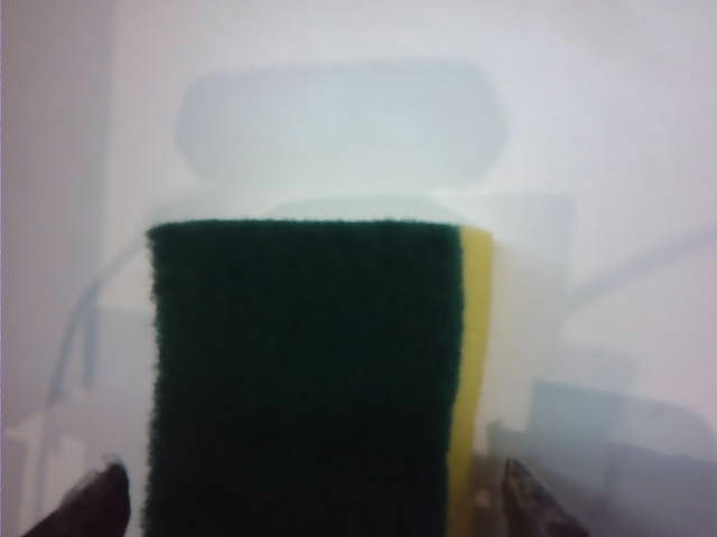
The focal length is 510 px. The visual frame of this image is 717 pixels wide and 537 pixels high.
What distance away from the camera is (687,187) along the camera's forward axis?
4.02 inches

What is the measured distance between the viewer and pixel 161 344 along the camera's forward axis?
0.119 metres

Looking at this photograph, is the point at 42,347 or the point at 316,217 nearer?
the point at 316,217

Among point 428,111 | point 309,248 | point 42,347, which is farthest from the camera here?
point 42,347

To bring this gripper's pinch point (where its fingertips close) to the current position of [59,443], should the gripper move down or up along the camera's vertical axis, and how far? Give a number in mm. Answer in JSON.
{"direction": "down", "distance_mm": 24}

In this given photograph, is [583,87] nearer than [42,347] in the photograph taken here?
Yes

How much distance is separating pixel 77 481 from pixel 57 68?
0.142 meters

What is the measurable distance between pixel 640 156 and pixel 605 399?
0.051m

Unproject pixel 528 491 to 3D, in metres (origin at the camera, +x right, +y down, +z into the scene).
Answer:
(0.027, 0.038, 0.086)

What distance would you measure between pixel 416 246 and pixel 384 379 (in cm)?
2.6

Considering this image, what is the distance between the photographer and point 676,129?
0.338 ft

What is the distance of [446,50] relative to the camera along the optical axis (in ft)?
0.402

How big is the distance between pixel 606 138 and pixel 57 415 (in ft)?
0.616

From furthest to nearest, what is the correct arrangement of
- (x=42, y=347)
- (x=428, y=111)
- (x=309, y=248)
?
(x=42, y=347) → (x=428, y=111) → (x=309, y=248)

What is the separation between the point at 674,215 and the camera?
103mm

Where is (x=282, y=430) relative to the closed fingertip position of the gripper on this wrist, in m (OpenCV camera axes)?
(-0.008, -0.003, 0.010)

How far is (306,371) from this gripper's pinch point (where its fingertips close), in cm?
1.8

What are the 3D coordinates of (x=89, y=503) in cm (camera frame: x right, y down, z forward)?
(-4.4, 3.8, 8.1)

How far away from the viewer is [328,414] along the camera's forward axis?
10.2 centimetres

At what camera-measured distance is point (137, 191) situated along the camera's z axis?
0.534 feet

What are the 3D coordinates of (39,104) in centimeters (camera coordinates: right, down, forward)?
(-11.6, -5.8, 18.3)

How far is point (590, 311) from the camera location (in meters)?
0.109

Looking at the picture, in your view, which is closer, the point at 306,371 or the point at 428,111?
the point at 306,371

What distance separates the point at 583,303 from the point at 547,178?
0.093 ft

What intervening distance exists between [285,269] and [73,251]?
0.353ft

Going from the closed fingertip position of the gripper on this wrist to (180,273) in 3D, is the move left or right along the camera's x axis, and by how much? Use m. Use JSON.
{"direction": "left", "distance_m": 0.033}

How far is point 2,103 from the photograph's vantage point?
0.192 m
